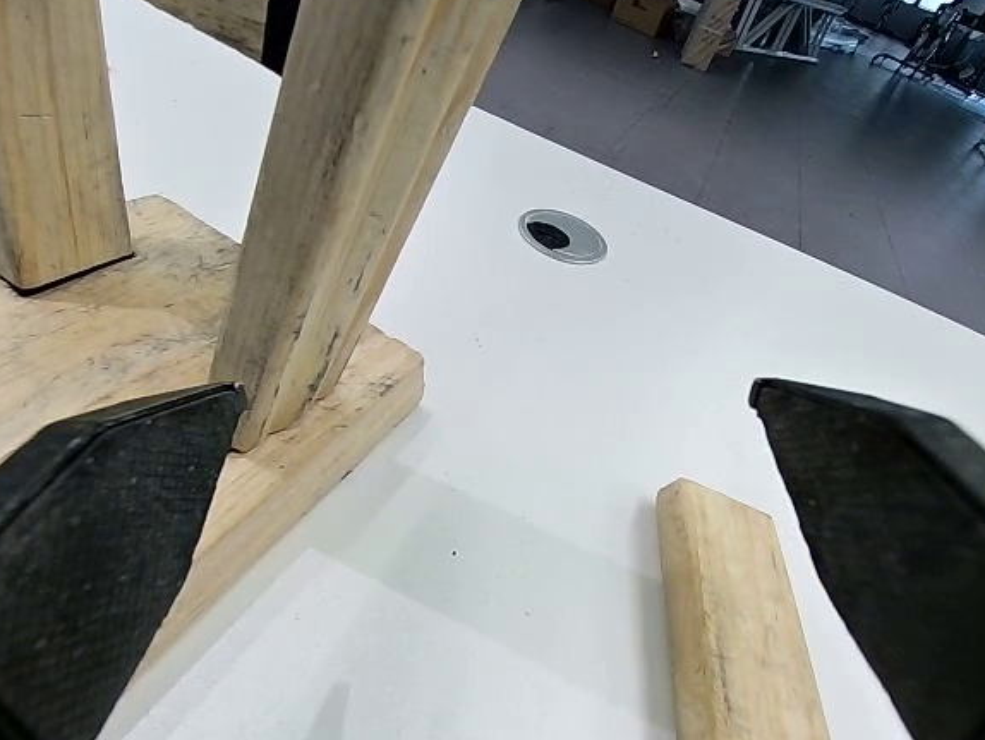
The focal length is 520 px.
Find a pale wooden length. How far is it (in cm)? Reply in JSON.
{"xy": [743, 679], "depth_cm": 13.9}
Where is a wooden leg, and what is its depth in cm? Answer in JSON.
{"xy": [35, 112], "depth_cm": 14.3}
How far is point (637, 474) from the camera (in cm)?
20.9
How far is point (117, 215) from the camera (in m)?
0.176
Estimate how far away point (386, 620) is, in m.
0.148
